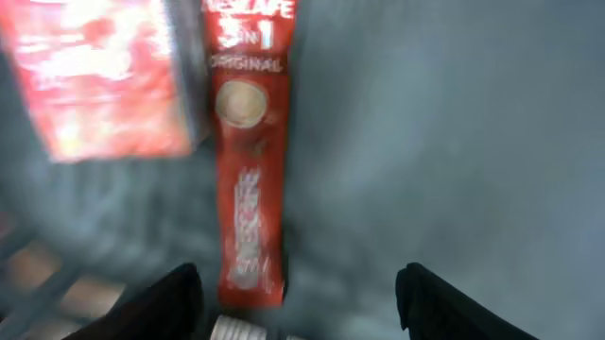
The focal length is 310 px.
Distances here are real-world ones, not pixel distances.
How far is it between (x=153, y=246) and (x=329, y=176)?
0.096 metres

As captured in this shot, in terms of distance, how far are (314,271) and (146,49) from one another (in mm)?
120

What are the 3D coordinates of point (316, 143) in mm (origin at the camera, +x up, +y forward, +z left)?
(12, 128, -6)

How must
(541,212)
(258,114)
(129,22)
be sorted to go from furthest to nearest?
1. (541,212)
2. (258,114)
3. (129,22)

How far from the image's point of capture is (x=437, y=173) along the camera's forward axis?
130 mm

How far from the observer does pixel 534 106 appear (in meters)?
0.117

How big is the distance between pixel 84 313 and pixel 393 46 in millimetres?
169

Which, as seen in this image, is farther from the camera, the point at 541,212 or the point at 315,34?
the point at 541,212

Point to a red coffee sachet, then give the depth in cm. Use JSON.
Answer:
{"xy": [248, 189], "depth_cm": 12.7}

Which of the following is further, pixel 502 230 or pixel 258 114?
pixel 502 230

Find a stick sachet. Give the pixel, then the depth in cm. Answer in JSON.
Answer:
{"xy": [248, 161], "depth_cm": 12.0}

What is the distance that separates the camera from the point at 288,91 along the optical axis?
0.120m

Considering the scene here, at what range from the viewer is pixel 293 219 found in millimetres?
143

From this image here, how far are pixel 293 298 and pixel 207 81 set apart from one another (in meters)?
0.117

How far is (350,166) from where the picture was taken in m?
0.131

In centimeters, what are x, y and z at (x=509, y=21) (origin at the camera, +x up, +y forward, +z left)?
(5.2, 10.6, -7.2)

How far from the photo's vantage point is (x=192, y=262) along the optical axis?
15.6cm

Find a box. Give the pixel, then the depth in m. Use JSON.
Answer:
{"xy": [104, 76], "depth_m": 0.093}

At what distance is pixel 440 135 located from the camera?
124 millimetres

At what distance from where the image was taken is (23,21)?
0.088 meters
